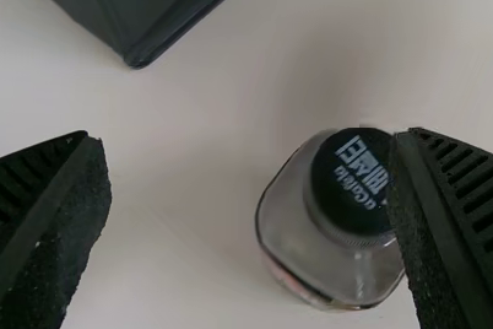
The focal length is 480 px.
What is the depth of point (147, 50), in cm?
35.4
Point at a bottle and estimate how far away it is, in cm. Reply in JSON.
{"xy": [325, 236], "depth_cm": 17.9}
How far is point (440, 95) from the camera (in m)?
0.356
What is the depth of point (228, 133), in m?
0.337
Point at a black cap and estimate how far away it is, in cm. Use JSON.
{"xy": [350, 172], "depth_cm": 17.9}
